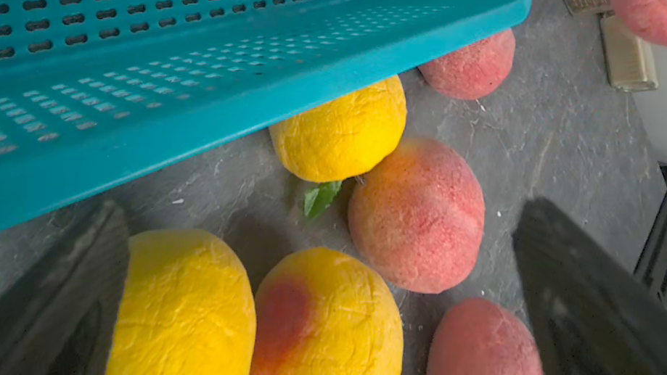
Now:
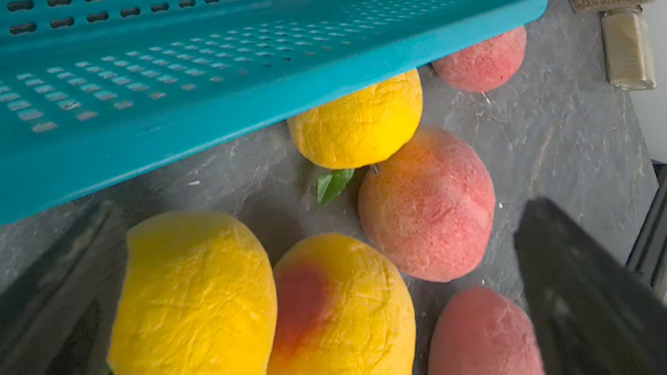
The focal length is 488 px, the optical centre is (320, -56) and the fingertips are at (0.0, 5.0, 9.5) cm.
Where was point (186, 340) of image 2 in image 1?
[158, 359]
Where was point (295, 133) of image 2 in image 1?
[279, 148]
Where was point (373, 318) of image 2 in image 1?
[356, 332]
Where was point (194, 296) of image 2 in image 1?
[166, 314]
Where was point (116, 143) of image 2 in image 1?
[77, 163]
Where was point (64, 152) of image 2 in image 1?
[27, 173]
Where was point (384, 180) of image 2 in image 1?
[371, 191]
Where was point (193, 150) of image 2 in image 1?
[155, 167]
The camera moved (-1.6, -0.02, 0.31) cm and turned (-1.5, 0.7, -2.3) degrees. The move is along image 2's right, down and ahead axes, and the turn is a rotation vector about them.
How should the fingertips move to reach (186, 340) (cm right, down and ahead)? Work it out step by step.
Match in image 1: (158, 359)
Lens distortion: small
Without the rotation = (158, 359) rotated by (1.5, -0.7, 2.3) degrees = (139, 332)
Shift in x = 139 - 186 = -47 px
Pixels from centre = 139 - 320 = -181 px
Depth = (focal length * move right - pixels from centre * move ahead) / shift = (488 * (-1.6) - (-181) * 0.31) / (-47) = (-780.8 - (-56.11)) / (-47) = -724.69 / (-47) = 15.4 cm
Right of the camera ~ -4.2 cm
Down from the camera ~ 11.8 cm
From the fingertips = (right, down, depth) - fingertips = (-4.2, 11.8, 15.4) - (0.0, 5.0, 9.5) = (-4.2, 6.8, 5.9) cm
Between the fingers? no
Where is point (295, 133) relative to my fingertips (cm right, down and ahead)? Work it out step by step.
Match in image 1: (279, 148)
Lens distortion: small
Without the rotation = (279, 148) rotated by (1.5, -0.7, 2.3) degrees = (266, 131)
Shift in x = 266 - 295 = -29 px
Pixels from centre = 266 - 320 = -54 px
Depth = (focal length * move right - pixels from centre * move ahead) / shift = (488 * (-1.6) - (-54) * 0.31) / (-29) = (-780.8 - (-16.74)) / (-29) = -764.06 / (-29) = 26.3 cm
Right of the camera ~ -1.3 cm
Down from the camera ~ 9.6 cm
From the fingertips = (right, down, depth) - fingertips = (-1.3, 9.6, 26.3) - (0.0, 5.0, 9.5) = (-1.3, 4.6, 16.8) cm
Between the fingers? no
